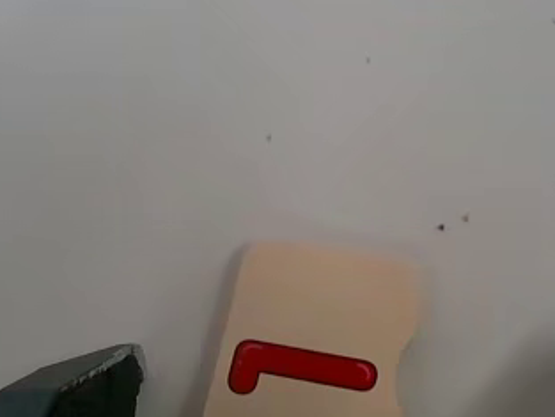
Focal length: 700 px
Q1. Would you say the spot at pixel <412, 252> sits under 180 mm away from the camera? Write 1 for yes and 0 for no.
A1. 1

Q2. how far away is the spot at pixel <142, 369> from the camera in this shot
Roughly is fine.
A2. Approx. 102 mm.

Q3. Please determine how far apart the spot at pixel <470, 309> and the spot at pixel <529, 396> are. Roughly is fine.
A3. Approx. 16 mm.

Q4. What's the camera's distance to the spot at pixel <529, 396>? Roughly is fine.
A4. Approx. 98 mm.

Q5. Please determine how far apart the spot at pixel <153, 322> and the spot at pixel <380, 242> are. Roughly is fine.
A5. Approx. 38 mm.

